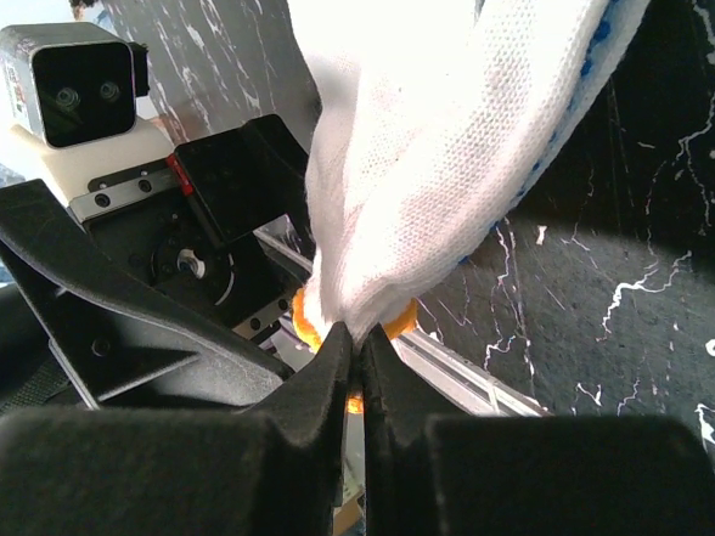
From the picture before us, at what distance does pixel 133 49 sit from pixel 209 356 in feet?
0.474

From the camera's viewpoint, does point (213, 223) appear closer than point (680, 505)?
No

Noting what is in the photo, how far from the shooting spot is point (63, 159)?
0.657ft

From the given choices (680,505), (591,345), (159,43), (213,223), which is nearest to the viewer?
(680,505)

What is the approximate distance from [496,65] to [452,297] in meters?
0.136

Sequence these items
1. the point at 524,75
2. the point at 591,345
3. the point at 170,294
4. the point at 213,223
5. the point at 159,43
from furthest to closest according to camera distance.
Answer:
the point at 159,43 > the point at 213,223 > the point at 170,294 > the point at 591,345 > the point at 524,75

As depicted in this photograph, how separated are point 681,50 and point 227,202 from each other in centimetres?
18.4

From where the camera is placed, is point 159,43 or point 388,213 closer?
point 388,213

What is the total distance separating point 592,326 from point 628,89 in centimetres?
7.7

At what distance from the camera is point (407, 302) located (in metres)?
0.138

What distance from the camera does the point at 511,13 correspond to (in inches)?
3.60

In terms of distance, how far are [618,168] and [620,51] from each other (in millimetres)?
30

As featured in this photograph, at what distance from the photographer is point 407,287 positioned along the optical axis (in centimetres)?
12.7

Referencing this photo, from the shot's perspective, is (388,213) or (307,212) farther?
(307,212)

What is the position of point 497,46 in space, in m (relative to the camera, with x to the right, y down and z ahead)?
(0.028, -0.044, 0.094)

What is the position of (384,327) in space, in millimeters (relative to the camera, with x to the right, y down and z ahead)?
(8, 18, 143)

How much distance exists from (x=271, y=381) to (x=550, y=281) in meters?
0.095

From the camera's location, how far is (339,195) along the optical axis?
140mm

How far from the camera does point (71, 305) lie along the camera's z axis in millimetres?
163

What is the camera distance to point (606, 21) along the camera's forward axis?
9.0cm

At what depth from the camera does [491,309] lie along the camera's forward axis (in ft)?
0.644

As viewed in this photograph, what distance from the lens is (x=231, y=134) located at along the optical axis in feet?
0.777

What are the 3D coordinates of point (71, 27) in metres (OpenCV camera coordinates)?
(-0.119, -0.100, 0.200)
